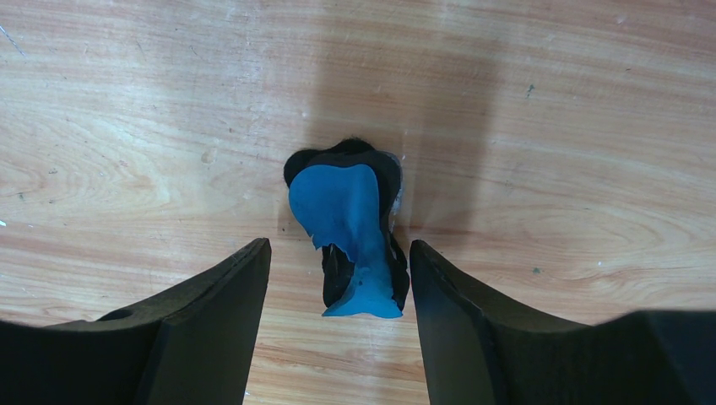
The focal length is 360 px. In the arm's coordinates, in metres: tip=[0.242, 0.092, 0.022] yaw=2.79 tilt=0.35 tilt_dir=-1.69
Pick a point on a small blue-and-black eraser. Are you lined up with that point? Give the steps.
Small blue-and-black eraser: at (350, 228)
Where the gripper would land: (340, 247)
Offset right in the image ~ 0.007 m
Offset up in the image ~ 0.022 m
Image right, in the arm's axes = (cos(yaw), sin(yaw)) = (cos(2.79), sin(2.79)) = (-0.939, 0.344)
Image up, in the arm's axes = (-sin(yaw), cos(yaw)) = (-0.344, -0.939)
Move = offset right * image right + offset up * image up = 0.007 * (-0.939, 0.344) + 0.022 * (-0.344, -0.939) = (-0.014, -0.018) m
New position = tip + move = (0.242, 0.092) + (-0.014, -0.018) = (0.228, 0.074) m
Length of the move = sqrt((-0.014)**2 + (-0.018)**2) = 0.023 m
Lined up (within 0.02 m)? 0.023 >= 0.02, so no
